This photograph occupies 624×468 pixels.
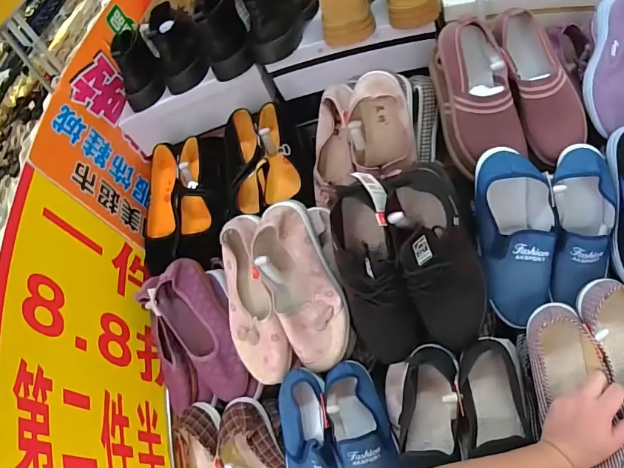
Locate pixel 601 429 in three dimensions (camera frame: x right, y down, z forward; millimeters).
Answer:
(305, 209, 385)

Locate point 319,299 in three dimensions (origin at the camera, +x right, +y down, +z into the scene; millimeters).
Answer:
(9, 87, 612)

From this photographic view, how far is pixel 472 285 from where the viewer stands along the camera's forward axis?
512 mm

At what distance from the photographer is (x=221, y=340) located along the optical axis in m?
0.67

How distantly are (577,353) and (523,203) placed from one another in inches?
7.94

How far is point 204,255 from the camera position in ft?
3.03

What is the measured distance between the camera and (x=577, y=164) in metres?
0.48

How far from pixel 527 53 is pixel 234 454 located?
70.8cm

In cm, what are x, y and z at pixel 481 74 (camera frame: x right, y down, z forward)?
(21.6, -22.9, 57.5)

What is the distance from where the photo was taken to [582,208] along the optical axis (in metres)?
0.52

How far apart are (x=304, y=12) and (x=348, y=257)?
1.511ft

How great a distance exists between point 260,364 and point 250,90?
1.524ft

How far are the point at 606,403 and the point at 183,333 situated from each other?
59.1 centimetres

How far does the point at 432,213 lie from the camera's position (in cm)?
55.5

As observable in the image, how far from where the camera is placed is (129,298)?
0.75 meters

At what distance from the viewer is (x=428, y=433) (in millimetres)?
541

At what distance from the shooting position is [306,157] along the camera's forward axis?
78.7cm

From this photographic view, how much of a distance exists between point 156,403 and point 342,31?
0.66m
